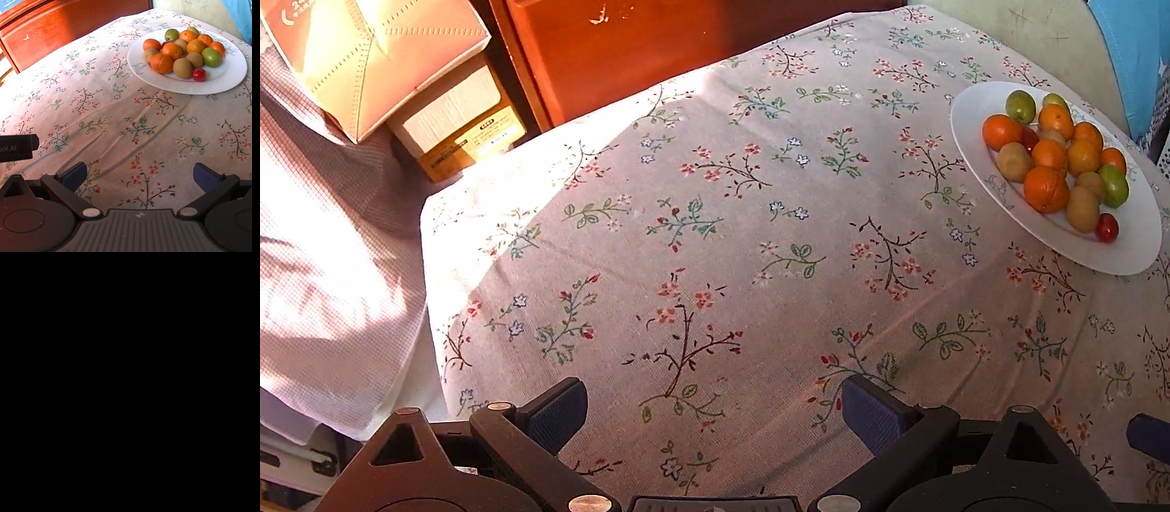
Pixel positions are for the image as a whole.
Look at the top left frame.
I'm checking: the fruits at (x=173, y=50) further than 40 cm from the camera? No.
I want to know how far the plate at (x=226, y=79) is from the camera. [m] About 0.199 m.
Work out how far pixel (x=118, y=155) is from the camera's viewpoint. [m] About 0.180 m.
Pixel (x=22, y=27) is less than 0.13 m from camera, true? No.
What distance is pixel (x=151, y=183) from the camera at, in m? About 0.154 m.
